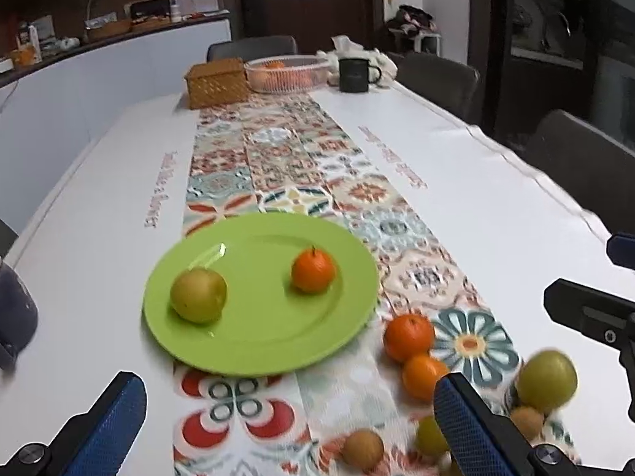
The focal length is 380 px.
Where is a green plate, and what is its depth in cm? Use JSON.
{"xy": [343, 309], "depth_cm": 31.8}
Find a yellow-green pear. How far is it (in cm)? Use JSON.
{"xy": [199, 294], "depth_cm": 30.3}
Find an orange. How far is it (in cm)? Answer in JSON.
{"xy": [313, 271], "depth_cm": 33.1}
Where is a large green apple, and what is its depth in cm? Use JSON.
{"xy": [546, 381], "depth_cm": 21.2}
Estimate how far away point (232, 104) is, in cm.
92.2
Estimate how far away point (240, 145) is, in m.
0.67
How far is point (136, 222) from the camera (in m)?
0.48
